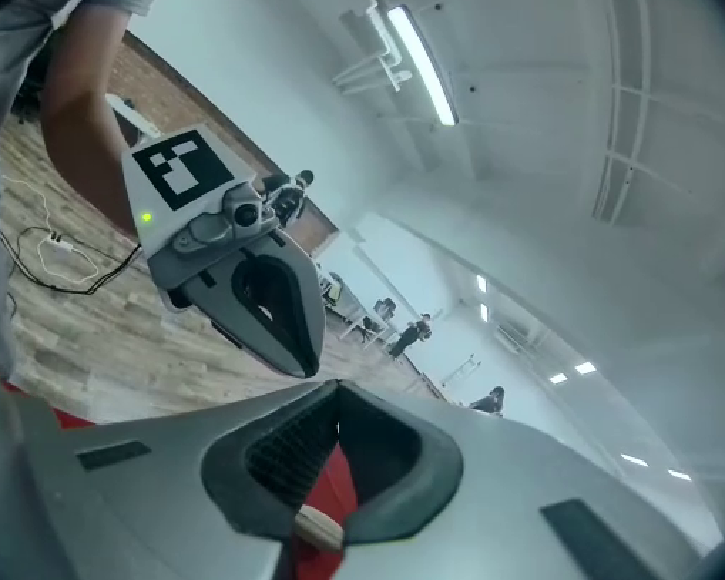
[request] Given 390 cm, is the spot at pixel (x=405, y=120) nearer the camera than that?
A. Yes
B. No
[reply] A
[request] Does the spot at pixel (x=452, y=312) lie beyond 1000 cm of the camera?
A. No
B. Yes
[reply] A
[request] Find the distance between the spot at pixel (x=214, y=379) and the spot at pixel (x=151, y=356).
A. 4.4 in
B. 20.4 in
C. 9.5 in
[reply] B
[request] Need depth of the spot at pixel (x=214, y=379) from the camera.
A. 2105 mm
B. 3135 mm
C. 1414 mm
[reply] C
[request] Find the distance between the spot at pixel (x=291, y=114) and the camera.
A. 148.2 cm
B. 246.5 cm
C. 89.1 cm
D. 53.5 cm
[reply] B
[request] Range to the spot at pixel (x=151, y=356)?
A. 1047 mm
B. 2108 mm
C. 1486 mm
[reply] A
